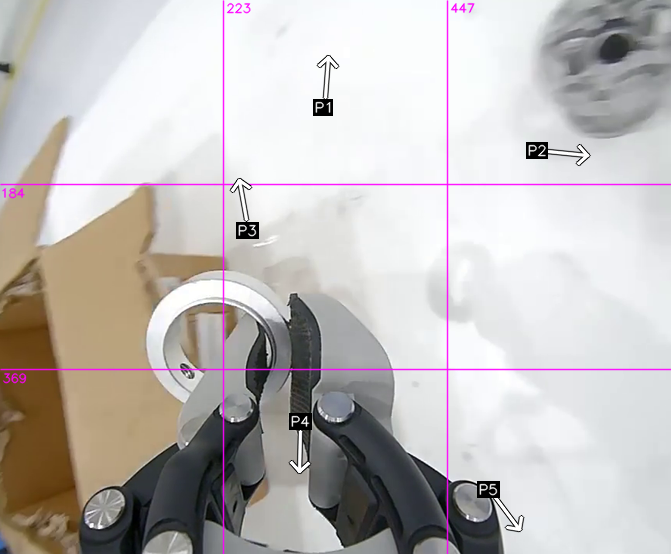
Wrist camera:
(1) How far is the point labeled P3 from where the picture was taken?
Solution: 36.3 centimeters
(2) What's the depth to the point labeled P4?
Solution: 32.0 centimeters
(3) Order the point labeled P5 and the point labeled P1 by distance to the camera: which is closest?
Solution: The point labeled P5
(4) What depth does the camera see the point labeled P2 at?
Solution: 19.9 centimeters
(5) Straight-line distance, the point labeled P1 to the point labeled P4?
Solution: 34.7 centimeters
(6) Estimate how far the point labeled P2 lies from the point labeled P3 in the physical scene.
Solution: 28.2 centimeters
